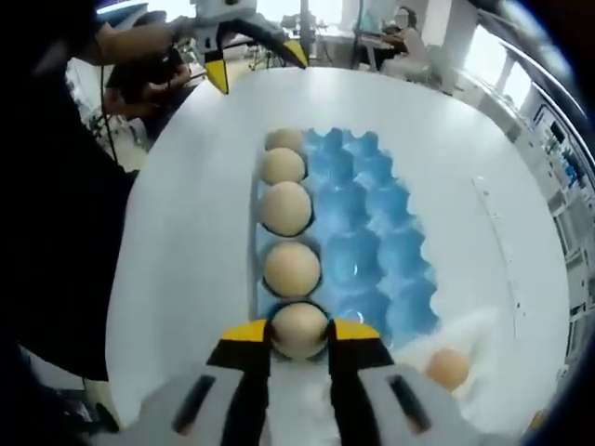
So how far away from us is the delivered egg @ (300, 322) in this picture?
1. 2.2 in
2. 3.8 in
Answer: 2
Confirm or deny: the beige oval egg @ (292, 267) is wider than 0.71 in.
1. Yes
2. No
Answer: 1
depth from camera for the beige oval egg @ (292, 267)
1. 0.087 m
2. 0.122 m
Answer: 2
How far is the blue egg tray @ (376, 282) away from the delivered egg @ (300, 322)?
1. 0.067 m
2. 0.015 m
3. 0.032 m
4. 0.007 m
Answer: 1
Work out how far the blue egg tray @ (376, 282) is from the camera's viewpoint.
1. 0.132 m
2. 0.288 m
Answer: 1
